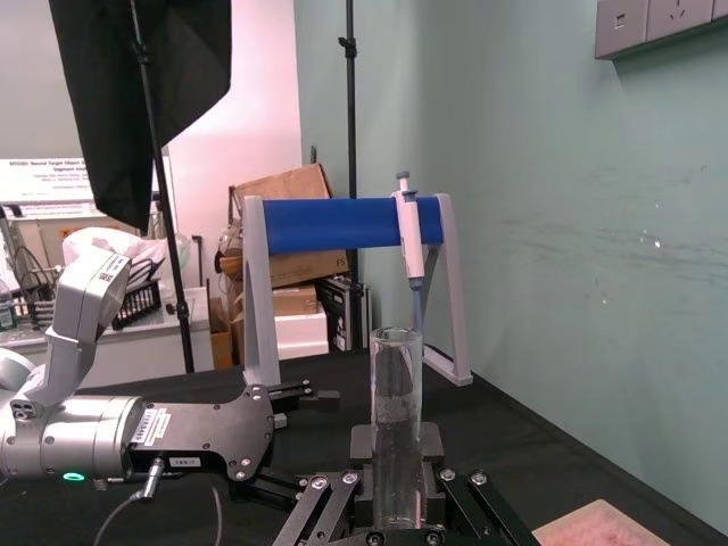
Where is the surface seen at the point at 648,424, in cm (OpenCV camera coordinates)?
(46.4, 24.0, 73.4)

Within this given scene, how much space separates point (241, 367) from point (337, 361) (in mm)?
156

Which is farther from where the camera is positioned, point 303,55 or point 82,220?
point 303,55

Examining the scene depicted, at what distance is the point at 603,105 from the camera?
75.3cm

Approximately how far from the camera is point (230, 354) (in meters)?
2.14

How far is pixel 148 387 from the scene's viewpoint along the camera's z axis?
2.155ft

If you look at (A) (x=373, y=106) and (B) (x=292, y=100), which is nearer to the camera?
(A) (x=373, y=106)

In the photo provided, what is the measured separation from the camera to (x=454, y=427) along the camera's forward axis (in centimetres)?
54.2

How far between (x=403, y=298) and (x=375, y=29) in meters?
0.94

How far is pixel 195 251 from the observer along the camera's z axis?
2535 millimetres

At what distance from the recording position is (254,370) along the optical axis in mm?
635

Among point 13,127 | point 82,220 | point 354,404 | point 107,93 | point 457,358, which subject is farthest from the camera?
point 13,127

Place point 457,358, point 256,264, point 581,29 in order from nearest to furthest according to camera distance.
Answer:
point 256,264 < point 457,358 < point 581,29

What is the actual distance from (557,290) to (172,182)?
221.2 centimetres

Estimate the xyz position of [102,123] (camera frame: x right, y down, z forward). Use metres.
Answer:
(-0.591, -0.349, 0.988)

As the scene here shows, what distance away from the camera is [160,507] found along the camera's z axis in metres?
0.42

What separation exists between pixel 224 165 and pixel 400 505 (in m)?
2.63

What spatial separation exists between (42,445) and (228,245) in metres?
1.87

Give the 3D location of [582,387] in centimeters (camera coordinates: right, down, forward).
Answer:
(41.2, 20.6, 85.6)

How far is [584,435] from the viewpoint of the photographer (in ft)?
2.85

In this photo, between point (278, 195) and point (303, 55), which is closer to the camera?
point (278, 195)

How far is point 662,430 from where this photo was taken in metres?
0.71

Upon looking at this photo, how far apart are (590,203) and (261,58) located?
227.3cm
